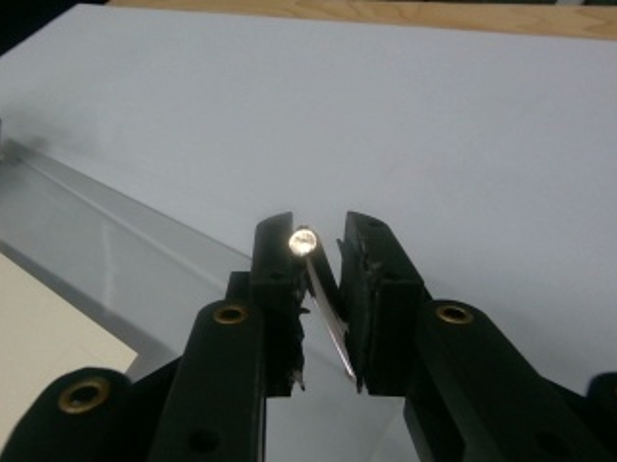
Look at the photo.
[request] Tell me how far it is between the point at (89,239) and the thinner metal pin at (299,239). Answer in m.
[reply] ~0.185 m
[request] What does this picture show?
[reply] A black two-jaw gripper is holding a thin, shiny metal pin above a pale work surface.
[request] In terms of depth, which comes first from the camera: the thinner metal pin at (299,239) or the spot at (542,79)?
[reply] the thinner metal pin at (299,239)
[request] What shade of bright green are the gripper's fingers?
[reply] They're black, not green.
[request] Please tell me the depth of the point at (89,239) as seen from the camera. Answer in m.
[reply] ~0.231 m
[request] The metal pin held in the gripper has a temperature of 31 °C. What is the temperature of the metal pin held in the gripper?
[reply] The metal pin's temperature is 31 °C.
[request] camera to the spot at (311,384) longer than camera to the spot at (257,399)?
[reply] yes
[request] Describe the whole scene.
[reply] Two black gripper fingers with worn inner edges reach in from the bottom, with a slender metal pin between them. Below is a white surface with a clear, see-through sheet or panel at the left and a cream-coloured piece in the lower left. A strip of light wood runs along the top edge.
